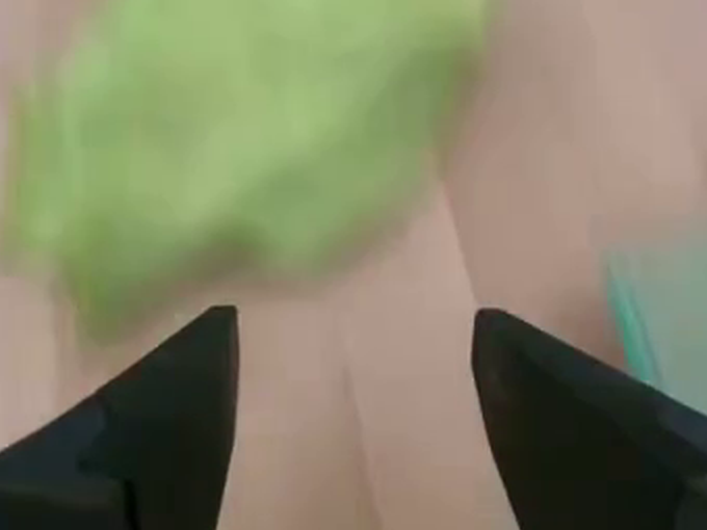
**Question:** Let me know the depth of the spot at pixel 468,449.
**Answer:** 21.4cm

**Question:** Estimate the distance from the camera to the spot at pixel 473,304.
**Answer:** 22.6cm

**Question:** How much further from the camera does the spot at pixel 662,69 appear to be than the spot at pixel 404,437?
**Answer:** 3.6cm

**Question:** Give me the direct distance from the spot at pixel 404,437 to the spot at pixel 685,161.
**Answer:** 13.7cm

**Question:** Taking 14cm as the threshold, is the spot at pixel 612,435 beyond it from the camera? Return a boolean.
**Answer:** false

